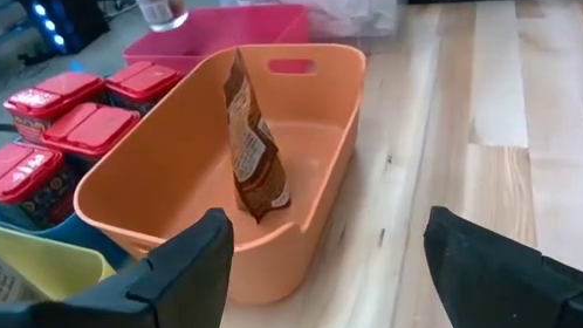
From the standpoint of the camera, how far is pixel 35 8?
3037 mm

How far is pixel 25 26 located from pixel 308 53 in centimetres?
389.3

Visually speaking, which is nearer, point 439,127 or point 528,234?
point 528,234

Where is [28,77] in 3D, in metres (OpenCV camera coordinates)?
(-2.035, -0.667, 2.907)

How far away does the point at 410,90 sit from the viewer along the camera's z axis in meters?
0.409

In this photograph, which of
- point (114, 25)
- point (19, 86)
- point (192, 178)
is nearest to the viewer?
point (192, 178)

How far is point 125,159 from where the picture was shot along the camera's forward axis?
275 millimetres

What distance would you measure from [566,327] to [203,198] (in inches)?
12.08

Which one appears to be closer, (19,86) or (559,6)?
(559,6)

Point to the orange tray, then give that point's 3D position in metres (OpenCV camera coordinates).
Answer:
(313,170), at (0.019, 0.006, 0.338)

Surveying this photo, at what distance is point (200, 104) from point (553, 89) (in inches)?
13.29

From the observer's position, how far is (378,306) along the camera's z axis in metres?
0.241

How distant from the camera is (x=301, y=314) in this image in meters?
0.246

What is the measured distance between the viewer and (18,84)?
2841 millimetres

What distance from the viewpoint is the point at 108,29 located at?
3.451 meters

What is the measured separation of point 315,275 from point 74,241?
0.164 metres

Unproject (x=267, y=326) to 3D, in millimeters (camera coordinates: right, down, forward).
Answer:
(-16, 105, 245)

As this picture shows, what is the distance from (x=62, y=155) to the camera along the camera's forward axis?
27.4 cm
